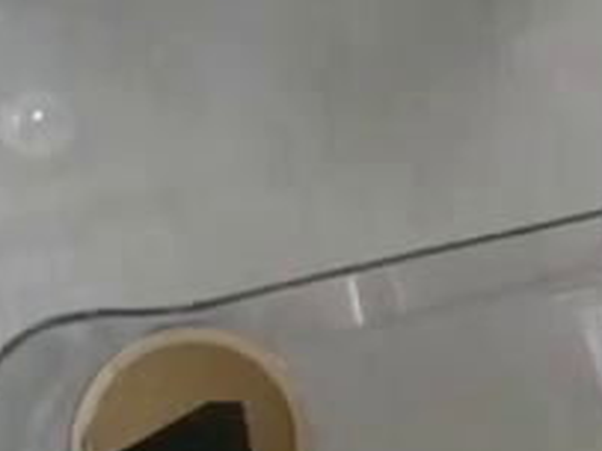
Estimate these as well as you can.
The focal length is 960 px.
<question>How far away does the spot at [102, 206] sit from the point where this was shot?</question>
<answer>The spot at [102, 206] sits about 38cm away.</answer>
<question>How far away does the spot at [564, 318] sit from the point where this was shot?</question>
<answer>The spot at [564, 318] sits about 38cm away.</answer>
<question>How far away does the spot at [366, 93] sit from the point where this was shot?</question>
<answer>The spot at [366, 93] sits about 40cm away.</answer>
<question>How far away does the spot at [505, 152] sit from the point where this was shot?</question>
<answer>The spot at [505, 152] sits about 40cm away.</answer>
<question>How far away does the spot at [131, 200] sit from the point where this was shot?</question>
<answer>The spot at [131, 200] sits about 38cm away.</answer>
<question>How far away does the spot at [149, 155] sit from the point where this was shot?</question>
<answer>The spot at [149, 155] sits about 39cm away.</answer>
